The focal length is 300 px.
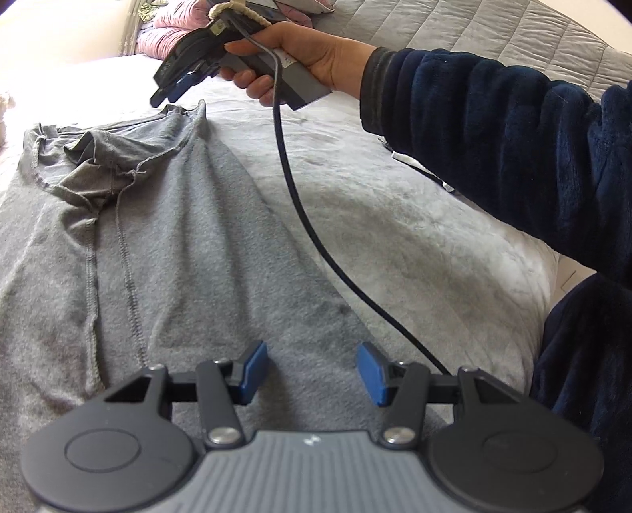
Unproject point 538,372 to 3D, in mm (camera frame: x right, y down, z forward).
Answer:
(201, 99, 197)

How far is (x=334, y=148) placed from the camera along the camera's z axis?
17.42 inches

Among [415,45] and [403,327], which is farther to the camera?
[415,45]

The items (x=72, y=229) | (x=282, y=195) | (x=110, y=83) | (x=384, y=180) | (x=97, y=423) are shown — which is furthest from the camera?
(x=110, y=83)

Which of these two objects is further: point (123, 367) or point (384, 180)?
point (384, 180)

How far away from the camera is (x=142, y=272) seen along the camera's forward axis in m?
0.168

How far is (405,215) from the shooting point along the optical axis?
330 millimetres

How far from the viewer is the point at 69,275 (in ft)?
0.456

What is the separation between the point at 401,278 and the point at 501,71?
19.4cm

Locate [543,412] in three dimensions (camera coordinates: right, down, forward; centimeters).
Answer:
(6.1, 4.0, 5.4)

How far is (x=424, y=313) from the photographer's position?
21.5cm

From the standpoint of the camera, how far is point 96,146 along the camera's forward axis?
197 millimetres

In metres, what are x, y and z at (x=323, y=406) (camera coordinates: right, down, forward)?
(0.004, 0.076, 0.139)

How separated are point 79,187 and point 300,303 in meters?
0.210

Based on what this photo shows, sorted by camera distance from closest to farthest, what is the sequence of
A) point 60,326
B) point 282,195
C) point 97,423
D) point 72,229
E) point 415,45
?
point 97,423
point 60,326
point 72,229
point 282,195
point 415,45

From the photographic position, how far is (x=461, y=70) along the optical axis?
7.17 inches

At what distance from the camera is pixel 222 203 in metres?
0.239

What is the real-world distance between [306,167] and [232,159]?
9.3cm

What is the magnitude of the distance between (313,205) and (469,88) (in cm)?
18.0

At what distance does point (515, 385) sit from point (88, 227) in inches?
13.77

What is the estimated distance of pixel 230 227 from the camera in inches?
8.76

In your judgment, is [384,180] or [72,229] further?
[384,180]

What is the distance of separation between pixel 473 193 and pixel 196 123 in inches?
12.69
